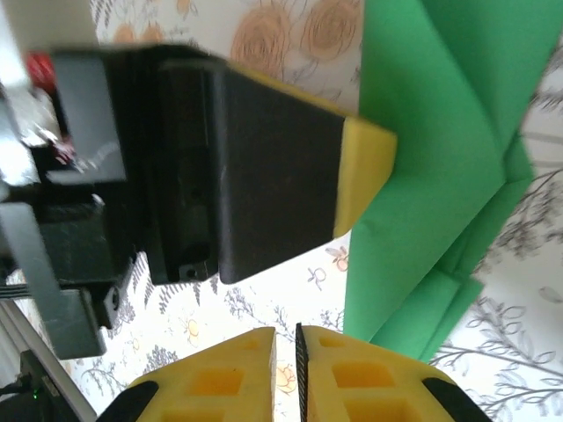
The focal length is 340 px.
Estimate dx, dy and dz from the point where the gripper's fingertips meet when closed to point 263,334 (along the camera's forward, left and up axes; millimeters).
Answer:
(-10, 6, 6)

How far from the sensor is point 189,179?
90mm

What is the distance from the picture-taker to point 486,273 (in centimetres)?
11.0

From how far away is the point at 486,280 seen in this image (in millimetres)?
110

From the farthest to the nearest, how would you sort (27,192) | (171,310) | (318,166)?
(171,310) → (318,166) → (27,192)

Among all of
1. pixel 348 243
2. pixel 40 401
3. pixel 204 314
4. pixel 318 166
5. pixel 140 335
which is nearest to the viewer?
pixel 318 166

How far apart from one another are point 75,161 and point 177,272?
4.9 cm

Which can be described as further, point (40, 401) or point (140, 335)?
point (40, 401)

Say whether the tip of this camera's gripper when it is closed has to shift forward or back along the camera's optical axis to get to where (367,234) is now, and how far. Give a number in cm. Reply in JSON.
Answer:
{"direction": "forward", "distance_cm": 4.1}

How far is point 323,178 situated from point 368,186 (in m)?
0.020

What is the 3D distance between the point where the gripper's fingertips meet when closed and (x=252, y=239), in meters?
0.029

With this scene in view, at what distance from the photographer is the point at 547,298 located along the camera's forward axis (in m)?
0.100

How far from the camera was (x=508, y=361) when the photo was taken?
0.107 meters

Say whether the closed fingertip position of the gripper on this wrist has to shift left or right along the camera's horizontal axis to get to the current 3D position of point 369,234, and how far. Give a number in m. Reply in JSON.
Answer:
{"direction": "right", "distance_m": 0.032}

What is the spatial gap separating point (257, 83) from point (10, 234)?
5.7cm

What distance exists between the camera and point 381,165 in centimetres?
11.0

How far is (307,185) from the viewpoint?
92 mm

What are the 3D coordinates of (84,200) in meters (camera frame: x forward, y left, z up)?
(0.064, 0.037, 0.002)

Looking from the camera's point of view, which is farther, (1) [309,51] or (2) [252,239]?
(1) [309,51]

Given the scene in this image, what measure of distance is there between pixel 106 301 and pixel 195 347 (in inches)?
6.02

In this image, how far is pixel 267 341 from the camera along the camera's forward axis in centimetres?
7.9

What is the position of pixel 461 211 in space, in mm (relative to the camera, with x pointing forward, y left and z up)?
(112, -58, 0)

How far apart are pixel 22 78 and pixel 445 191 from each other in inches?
4.53

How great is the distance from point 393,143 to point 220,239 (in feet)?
0.214

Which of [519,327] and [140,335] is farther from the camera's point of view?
[140,335]

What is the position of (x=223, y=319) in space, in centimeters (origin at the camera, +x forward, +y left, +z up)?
(19.5, 3.4, -6.2)

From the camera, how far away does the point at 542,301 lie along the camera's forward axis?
0.330 ft
